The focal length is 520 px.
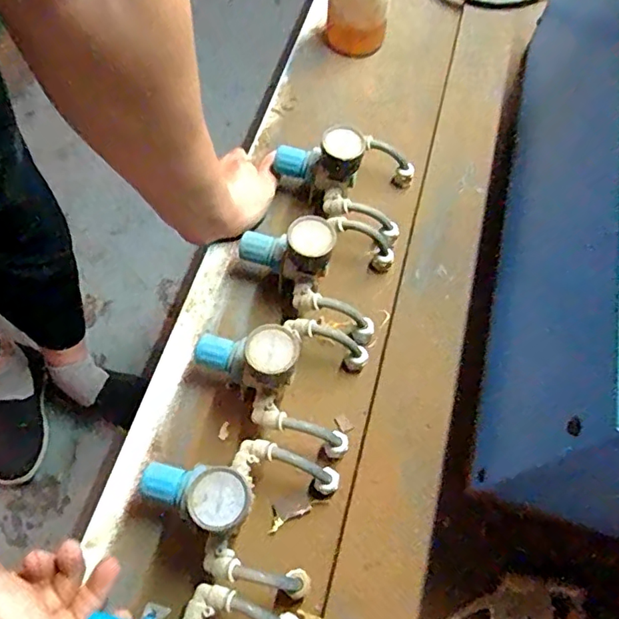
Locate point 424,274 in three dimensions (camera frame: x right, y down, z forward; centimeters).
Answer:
(11.2, -3.3, 50.6)

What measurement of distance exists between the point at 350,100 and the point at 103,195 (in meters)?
0.775

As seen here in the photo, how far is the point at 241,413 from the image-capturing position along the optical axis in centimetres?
44.9

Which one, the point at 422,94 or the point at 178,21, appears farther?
the point at 422,94

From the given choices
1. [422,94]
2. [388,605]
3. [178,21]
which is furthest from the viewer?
[422,94]

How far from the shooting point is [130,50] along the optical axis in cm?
30.8

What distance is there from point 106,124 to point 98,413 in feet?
2.487

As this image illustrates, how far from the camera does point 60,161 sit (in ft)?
3.944

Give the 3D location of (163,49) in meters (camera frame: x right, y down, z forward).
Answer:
(-0.088, -0.157, 0.323)

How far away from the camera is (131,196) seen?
1.181 m

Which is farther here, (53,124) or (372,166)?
(53,124)

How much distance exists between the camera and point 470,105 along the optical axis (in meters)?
0.613

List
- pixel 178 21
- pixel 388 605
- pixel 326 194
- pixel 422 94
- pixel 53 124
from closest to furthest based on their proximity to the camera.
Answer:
pixel 178 21
pixel 388 605
pixel 326 194
pixel 422 94
pixel 53 124

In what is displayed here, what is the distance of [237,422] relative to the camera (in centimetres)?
44.5

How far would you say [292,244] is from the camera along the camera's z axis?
17.29 inches

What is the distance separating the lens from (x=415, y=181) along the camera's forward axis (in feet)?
1.819

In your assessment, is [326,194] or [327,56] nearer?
[326,194]

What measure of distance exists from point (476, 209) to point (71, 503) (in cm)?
84.5

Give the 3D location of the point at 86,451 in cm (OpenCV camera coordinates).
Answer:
(-40.8, 26.2, 96.5)

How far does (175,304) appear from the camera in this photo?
1.085 meters

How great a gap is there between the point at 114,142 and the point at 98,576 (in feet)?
0.998

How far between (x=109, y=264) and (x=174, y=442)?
0.783m

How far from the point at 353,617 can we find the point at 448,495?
0.387 feet
